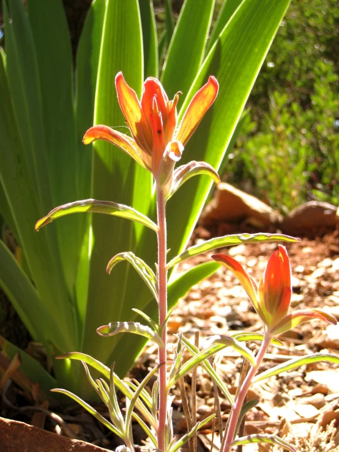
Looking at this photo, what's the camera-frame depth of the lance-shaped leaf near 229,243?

28.2 cm

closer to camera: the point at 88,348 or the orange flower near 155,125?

the orange flower near 155,125

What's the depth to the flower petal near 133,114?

27.1 cm

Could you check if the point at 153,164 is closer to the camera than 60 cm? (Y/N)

Y

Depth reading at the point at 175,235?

40.8 cm

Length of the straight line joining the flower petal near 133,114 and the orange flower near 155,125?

1.1 cm

